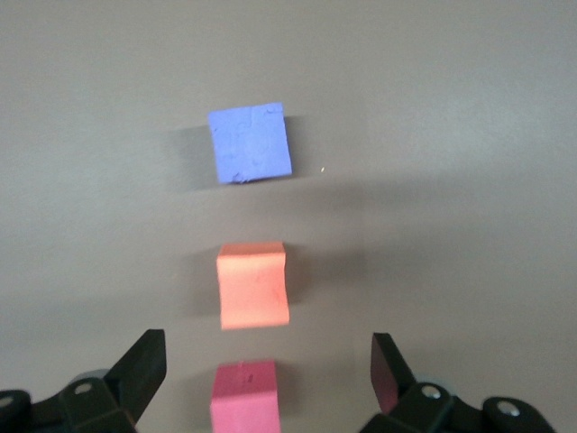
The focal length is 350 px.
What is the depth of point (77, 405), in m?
0.098
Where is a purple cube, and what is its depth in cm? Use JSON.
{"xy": [249, 134], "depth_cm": 28.6}
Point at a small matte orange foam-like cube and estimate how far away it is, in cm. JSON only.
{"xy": [251, 268], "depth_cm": 29.8}
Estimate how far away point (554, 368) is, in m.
0.404
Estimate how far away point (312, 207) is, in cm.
35.7
